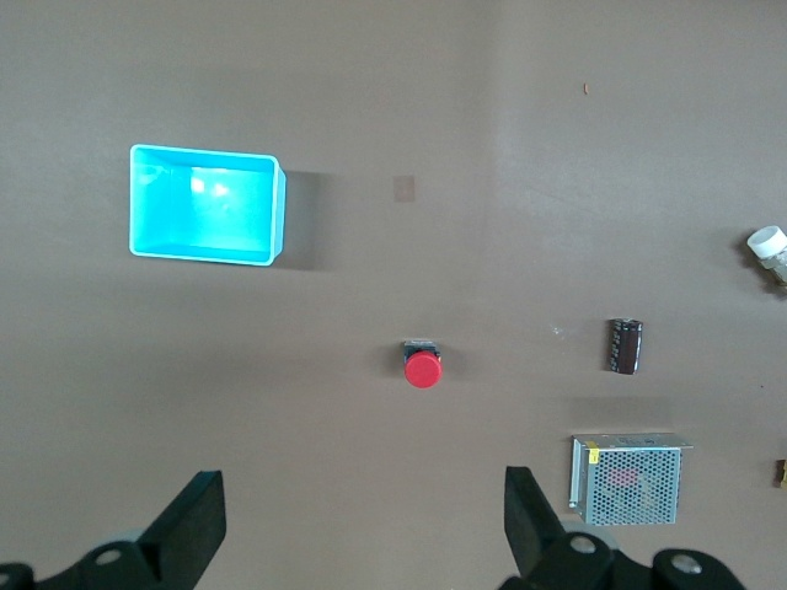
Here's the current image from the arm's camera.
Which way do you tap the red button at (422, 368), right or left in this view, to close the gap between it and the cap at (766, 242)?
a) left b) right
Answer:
b
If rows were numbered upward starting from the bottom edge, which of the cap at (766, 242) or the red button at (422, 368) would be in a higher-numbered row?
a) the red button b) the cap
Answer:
b
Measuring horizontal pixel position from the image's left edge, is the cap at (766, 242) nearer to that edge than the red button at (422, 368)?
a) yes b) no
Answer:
b
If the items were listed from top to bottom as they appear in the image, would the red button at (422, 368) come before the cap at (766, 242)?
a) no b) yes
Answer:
a
